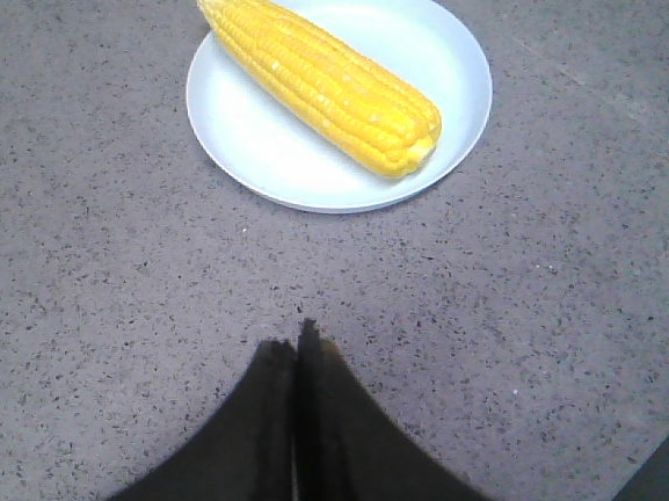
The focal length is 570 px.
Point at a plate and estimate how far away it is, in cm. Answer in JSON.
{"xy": [247, 132], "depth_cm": 35.0}
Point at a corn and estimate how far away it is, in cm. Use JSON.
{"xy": [348, 97], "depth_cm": 30.5}
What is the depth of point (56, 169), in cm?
34.9
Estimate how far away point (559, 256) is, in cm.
30.4
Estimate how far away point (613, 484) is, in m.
0.251
